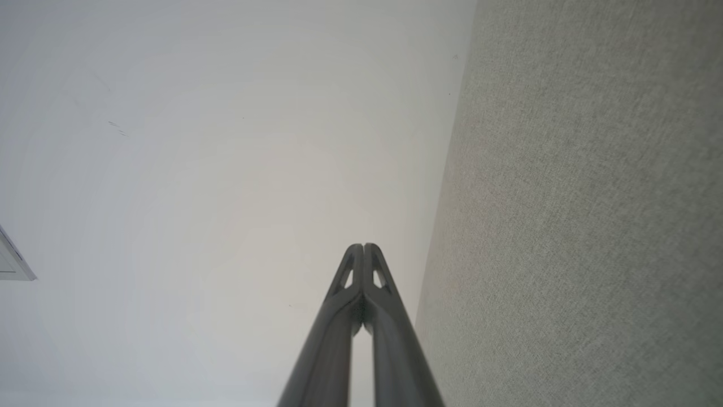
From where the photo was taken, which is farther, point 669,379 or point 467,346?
point 467,346

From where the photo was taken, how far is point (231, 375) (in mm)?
981

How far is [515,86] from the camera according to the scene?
0.210m

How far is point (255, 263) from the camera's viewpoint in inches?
29.02

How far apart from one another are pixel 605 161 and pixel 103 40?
2.400 ft

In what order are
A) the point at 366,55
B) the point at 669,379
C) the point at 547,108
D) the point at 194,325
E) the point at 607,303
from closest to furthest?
the point at 669,379, the point at 607,303, the point at 547,108, the point at 366,55, the point at 194,325

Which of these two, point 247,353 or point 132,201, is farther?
point 247,353

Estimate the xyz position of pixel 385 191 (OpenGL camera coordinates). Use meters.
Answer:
(0.056, 0.028, -0.656)

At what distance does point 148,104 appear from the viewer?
0.538m

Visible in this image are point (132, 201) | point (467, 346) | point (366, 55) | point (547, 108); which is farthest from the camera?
point (132, 201)

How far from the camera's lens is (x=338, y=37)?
1.641 ft

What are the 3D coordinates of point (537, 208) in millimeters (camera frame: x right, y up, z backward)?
(116, -3, -184)

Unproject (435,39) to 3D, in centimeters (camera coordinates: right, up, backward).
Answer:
(13.3, 29.5, -49.9)

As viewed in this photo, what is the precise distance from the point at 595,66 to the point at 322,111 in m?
0.484

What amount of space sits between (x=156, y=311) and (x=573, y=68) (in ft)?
3.240

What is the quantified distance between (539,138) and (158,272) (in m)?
0.835

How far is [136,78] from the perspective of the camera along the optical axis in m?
0.513

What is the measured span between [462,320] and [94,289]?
96.5 centimetres

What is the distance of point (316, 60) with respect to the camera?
0.518m

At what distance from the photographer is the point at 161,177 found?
0.615 meters

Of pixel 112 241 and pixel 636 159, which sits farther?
pixel 112 241

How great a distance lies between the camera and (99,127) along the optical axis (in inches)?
21.78

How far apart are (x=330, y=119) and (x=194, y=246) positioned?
18.52 inches
